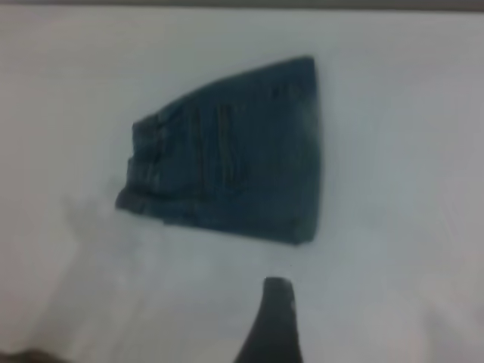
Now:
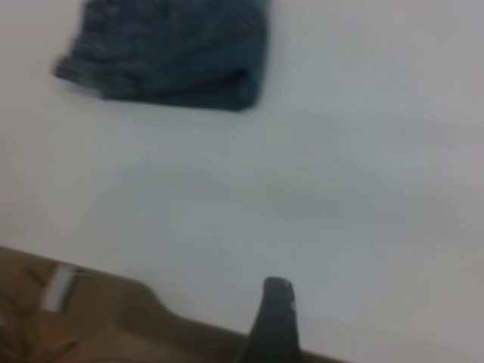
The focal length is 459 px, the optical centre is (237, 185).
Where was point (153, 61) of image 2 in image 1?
[210, 195]
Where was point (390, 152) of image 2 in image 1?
[460, 316]
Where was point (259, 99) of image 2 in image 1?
[318, 238]
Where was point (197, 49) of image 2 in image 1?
[251, 185]
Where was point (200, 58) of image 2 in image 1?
[255, 196]
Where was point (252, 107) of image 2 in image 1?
[311, 247]
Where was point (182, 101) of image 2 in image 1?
[241, 237]
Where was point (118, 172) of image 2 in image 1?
[187, 314]
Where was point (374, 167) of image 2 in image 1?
[443, 333]
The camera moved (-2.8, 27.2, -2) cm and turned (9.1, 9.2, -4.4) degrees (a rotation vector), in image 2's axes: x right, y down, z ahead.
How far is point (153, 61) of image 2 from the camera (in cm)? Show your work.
Same point in image 1: (210, 195)
Lens distortion: small
With the camera's turn undone = (210, 195) rotated by (-9.1, -9.2, 4.4) degrees = (130, 265)
Parallax in y = 265 - 61 = 204 px
Pixels from centre = 265 - 185 = 80 px
Depth = (focal length · move down - pixels from centre · move ahead) / parallax = (459 · 27.2 - 80 · (-2)) / 204 = (12484.8 - (-160)) / 204 = 12644.8 / 204 = 62.0 cm
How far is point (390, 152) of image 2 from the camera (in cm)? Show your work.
Same point in image 1: (460, 316)
Lens distortion: small
With the camera's turn undone = (460, 316) rotated by (-9.1, -9.2, 4.4) degrees = (372, 403)
Parallax in y = 403 - 152 = 251 px
Pixels from centre = 403 - 185 = 218 px
Depth = (focal length · move down - pixels from centre · move ahead) / parallax = (459 · 27.2 - 218 · (-2)) / 251 = (12484.8 - (-436)) / 251 = 12920.8 / 251 = 51.5 cm
